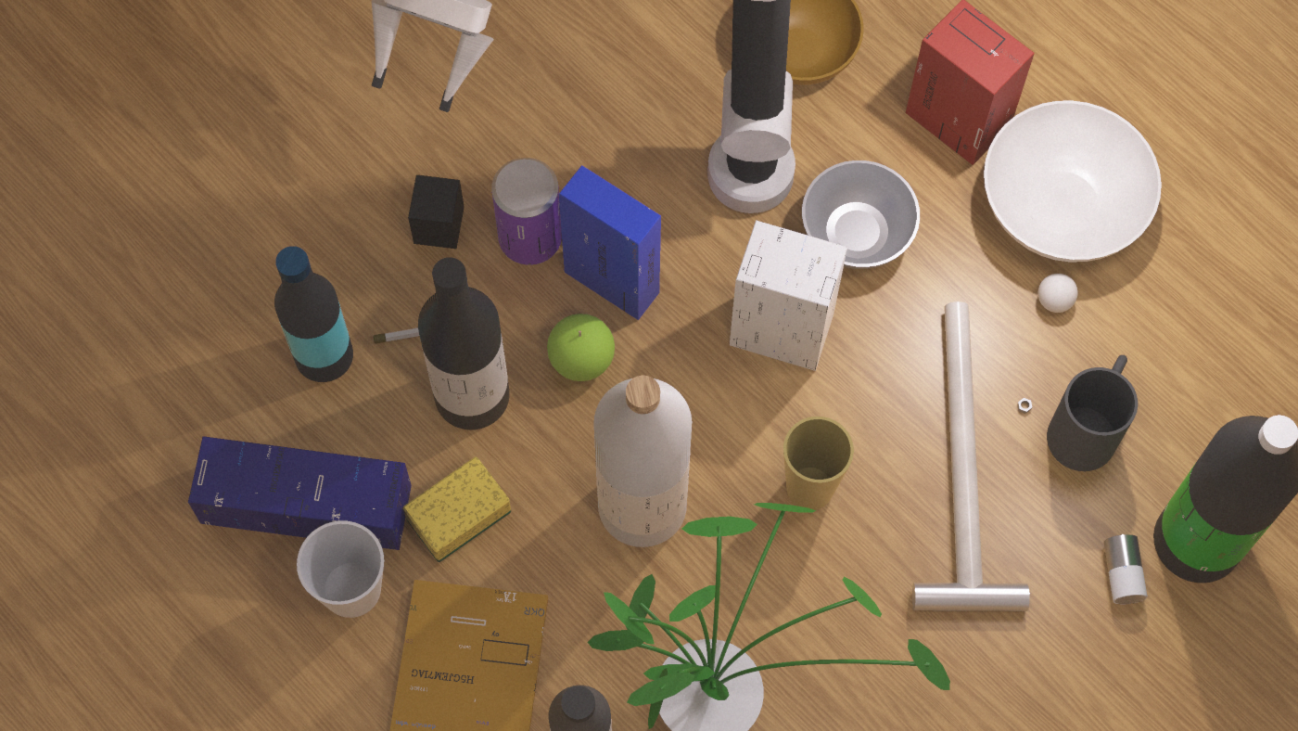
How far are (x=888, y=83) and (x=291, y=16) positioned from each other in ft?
2.122

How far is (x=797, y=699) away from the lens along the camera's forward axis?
2.186 meters

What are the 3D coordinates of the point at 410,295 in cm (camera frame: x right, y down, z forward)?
(-24.5, -7.2, 234.1)

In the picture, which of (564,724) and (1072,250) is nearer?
(564,724)

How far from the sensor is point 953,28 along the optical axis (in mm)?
2281

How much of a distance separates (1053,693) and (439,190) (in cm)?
78.6

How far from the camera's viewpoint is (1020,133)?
2.372m

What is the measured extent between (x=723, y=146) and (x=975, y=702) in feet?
1.949

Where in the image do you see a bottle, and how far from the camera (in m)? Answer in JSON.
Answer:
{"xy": [642, 460], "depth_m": 2.019}

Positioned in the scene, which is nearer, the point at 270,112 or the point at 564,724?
the point at 564,724

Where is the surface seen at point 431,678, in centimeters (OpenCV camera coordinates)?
(-20.8, 29.9, 218.0)

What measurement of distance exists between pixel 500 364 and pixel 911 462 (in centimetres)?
42.6

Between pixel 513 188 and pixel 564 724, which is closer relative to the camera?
pixel 564 724

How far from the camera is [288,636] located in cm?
220.7

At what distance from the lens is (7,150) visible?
2.400 meters

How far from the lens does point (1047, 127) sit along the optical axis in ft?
7.810

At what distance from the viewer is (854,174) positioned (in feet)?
7.749

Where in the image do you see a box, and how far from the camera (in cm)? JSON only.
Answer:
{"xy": [968, 81], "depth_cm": 227.1}

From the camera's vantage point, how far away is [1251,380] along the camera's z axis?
231.0cm
